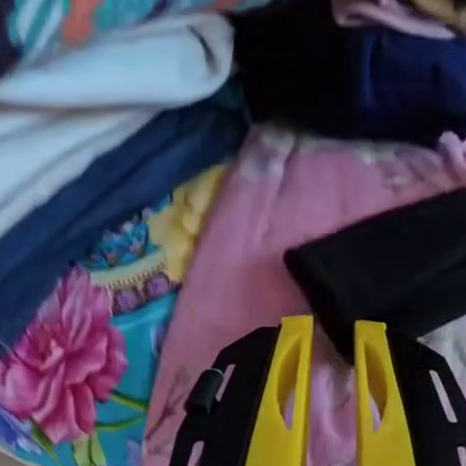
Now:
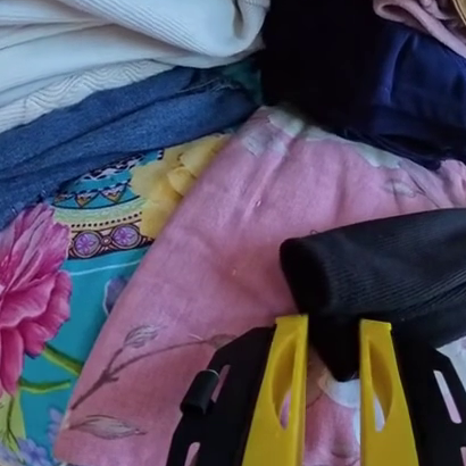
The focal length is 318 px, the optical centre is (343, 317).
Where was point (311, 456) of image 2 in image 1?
[344, 445]
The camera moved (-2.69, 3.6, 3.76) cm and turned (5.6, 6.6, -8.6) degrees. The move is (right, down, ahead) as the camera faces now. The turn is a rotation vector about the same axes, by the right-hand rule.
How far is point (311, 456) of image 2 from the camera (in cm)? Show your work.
In image 1: (344, 445)
Lens distortion: too large to triangulate
Depth ≈ 22.8 cm
